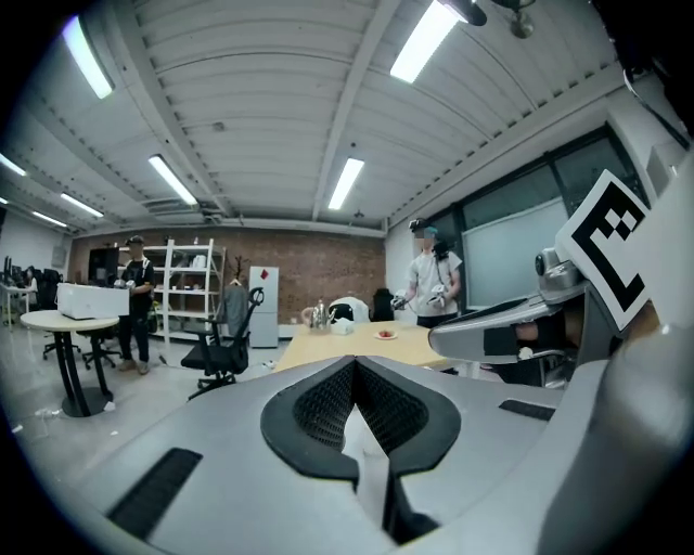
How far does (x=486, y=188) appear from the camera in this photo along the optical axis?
189.8 centimetres

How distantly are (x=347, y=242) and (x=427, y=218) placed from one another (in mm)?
1916

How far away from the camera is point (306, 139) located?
161.9 centimetres

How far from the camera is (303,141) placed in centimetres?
164.3

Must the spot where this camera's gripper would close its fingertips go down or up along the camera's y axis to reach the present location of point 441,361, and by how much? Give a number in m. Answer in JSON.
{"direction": "down", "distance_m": 0.310}

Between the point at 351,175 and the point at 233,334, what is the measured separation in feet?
10.661

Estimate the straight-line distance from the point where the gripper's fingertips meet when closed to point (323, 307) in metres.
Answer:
1.106

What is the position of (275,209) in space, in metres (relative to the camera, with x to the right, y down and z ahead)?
(-1.654, -1.455, 3.302)

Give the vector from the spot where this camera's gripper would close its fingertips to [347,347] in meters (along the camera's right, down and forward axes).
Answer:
(-0.025, 0.327, 0.709)

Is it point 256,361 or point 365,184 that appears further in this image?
point 365,184

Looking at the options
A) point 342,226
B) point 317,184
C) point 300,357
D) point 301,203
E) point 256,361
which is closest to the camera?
point 300,357

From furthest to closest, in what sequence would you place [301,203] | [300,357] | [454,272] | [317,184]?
[301,203] → [317,184] → [454,272] → [300,357]

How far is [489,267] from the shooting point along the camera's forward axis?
199.0 centimetres

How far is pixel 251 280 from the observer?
8.758 ft

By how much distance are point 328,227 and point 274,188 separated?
1376 mm

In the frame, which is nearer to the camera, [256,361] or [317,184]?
[256,361]

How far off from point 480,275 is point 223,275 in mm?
4812

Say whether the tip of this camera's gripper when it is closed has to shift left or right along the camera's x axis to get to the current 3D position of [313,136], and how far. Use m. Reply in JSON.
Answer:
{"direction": "left", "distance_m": 0.446}

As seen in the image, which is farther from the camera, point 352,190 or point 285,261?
point 285,261

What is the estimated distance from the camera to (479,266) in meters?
2.149

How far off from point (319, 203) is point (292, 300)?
2.091m

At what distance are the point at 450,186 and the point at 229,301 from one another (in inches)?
163.75

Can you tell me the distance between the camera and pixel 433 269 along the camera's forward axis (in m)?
1.389

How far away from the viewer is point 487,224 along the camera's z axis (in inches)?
77.85

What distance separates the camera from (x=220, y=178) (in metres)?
2.030

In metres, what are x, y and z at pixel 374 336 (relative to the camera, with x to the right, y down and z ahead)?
(0.159, 0.408, 1.041)

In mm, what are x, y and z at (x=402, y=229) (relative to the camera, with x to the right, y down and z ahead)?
(1160, -1028, 3486)
